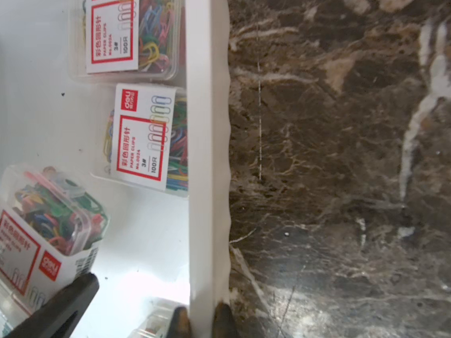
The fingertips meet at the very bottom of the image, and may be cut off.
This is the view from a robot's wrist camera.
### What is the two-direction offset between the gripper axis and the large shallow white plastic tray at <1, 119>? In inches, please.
left by 6.4 inches; up by 1.0 inches

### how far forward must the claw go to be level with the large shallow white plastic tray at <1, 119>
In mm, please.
147 millimeters

